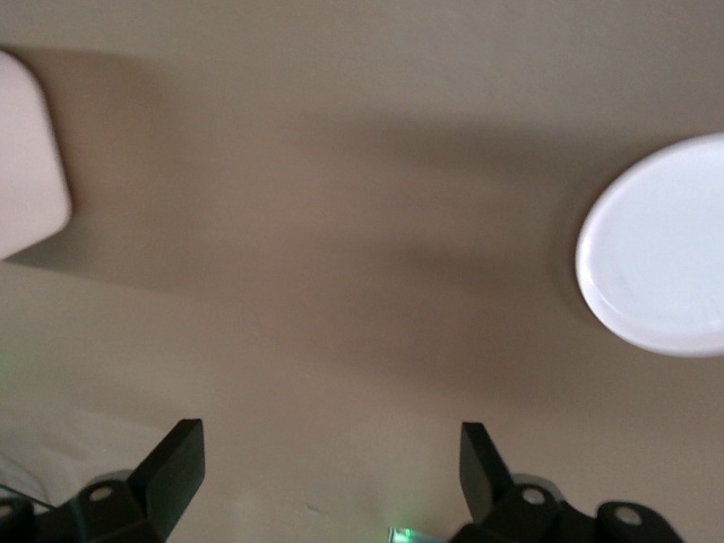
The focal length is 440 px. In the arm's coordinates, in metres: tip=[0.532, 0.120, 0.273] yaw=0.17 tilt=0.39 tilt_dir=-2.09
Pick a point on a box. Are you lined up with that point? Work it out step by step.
Box: pixel (28, 160)
Spot straight below the gripper: (424, 221)
Gap right in the picture: about -0.380 m
Gap up in the picture: about 0.055 m
Picture right, in the arm's axes = (cos(yaw), sin(yaw)) = (cos(0.17), sin(0.17)) = (0.986, 0.169)
Picture up, in the arm's axes = (-sin(yaw), cos(yaw)) = (-0.169, 0.986)
Move = gap right * picture right + gap up * picture up = -0.380 * (0.986, 0.169) + 0.055 * (-0.169, 0.986) = (-0.384, -0.010) m
New position = tip + move = (0.532, 0.120) + (-0.384, -0.010) = (0.148, 0.110) m
Distance to move = sqrt((-0.384)^2 + (-0.010)^2) = 0.384 m
Lined up (within 0.02 m)? 0.384 >= 0.02, so no
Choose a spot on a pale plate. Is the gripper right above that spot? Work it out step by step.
Pale plate: pixel (663, 249)
Spot straight below the gripper: (424, 221)
Gap right in the picture: about 0.202 m
Gap up in the picture: about -0.009 m
Picture right, in the arm's axes = (cos(yaw), sin(yaw)) = (cos(0.17), sin(0.17)) = (0.986, 0.169)
Picture up, in the arm's axes = (-sin(yaw), cos(yaw)) = (-0.169, 0.986)
Move = gap right * picture right + gap up * picture up = 0.202 * (0.986, 0.169) + (-0.009) * (-0.169, 0.986) = (0.201, 0.025) m
New position = tip + move = (0.532, 0.120) + (0.201, 0.025) = (0.733, 0.145) m
Distance to move = sqrt(0.201^2 + 0.025^2) = 0.203 m
Lined up (within 0.02 m)? 0.203 >= 0.02, so no
